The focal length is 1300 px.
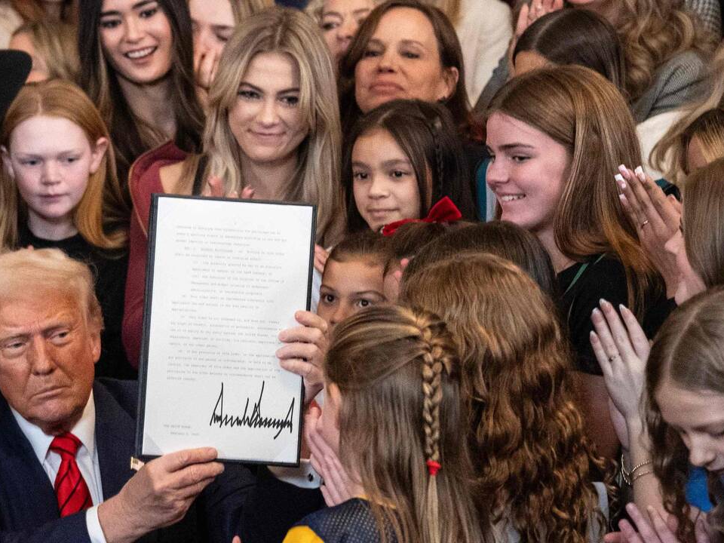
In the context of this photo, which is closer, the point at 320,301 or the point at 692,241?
the point at 692,241

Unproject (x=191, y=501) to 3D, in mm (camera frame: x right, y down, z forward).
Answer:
(-409, 550, 3103)

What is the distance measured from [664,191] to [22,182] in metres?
2.32

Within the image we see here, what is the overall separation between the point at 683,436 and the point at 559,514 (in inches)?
12.5

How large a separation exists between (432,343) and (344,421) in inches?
9.4

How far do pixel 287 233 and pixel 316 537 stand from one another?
2.54 ft

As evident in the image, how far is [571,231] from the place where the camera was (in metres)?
3.59

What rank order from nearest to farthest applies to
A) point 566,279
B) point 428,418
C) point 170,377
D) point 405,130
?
1. point 428,418
2. point 170,377
3. point 566,279
4. point 405,130

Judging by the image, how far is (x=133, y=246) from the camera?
464 centimetres

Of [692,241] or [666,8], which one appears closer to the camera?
[692,241]

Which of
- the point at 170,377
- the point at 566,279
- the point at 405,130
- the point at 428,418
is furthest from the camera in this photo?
the point at 405,130

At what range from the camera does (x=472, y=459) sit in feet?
8.73

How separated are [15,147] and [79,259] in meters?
0.49

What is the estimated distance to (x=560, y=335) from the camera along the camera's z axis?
2972mm

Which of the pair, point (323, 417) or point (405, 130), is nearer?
point (323, 417)

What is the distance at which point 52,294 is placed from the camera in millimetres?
3374

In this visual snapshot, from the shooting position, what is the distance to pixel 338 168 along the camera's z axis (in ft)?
15.3

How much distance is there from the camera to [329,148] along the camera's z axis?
15.3 ft

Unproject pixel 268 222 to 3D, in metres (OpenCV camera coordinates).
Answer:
(-0.21, -0.11, 2.96)

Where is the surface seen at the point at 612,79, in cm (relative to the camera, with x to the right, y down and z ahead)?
(87, -67, 451)

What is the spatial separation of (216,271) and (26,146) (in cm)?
207

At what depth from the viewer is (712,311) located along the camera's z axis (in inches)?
101

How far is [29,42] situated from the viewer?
18.2ft
